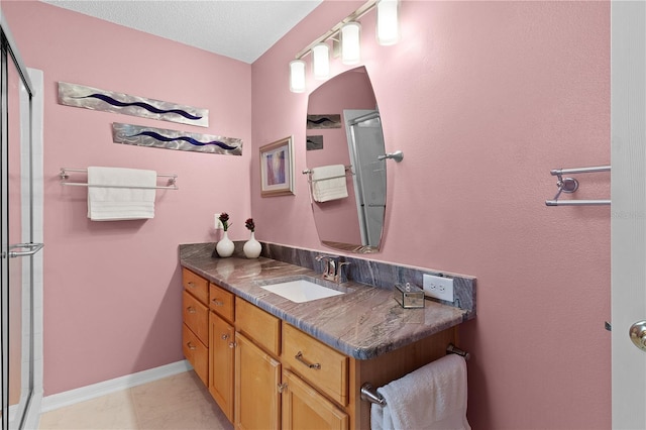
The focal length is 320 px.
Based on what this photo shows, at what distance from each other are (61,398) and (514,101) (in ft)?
9.41

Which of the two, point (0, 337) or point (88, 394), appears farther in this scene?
point (88, 394)

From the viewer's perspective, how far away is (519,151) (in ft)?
3.49

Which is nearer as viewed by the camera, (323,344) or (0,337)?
(323,344)

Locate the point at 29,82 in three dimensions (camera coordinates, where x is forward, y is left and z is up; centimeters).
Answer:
(176, 162, 73)

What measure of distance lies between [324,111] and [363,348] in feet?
4.59

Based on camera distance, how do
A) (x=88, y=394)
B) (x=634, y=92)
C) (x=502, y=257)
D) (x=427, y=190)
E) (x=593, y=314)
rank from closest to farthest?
(x=634, y=92) < (x=593, y=314) < (x=502, y=257) < (x=427, y=190) < (x=88, y=394)

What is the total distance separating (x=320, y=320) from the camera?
1075 mm

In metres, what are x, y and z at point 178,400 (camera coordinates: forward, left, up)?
(2.03, 0.92, -1.18)

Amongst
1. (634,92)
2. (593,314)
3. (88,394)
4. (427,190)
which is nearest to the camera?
(634,92)

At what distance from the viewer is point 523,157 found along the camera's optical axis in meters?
1.05

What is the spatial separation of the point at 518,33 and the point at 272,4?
1478 millimetres

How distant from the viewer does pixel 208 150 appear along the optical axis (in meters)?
2.47

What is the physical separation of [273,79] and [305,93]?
1.59ft

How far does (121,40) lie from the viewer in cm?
216

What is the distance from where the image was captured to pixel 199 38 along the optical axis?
2311 mm

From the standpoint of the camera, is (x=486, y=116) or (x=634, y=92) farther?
(x=486, y=116)

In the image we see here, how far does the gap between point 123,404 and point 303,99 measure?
2240mm

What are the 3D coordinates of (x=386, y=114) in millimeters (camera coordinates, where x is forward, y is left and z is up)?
(1516, -300, 478)

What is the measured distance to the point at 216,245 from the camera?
8.13ft

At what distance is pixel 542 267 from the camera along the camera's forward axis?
100cm

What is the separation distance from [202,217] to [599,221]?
2.31m

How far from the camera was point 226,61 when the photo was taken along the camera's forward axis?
2.57m
